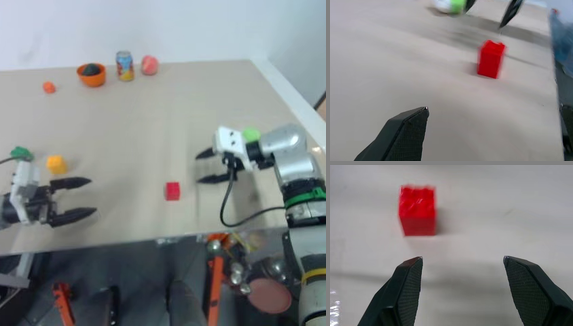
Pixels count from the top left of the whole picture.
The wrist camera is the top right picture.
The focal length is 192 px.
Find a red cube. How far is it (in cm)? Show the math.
Location: (490, 58)
Edge pixels: (486, 76), (494, 42)
Size in the image = √((494 - 486)² + (76 - 42)²) = 35 px
Real size ≈ 4.7 cm
Depth = focal length × real size / size in the image = 192 × 4.7 / 35 = 25.8 cm
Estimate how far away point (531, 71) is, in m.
0.292
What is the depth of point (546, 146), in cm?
18.6
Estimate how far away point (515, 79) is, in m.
0.269
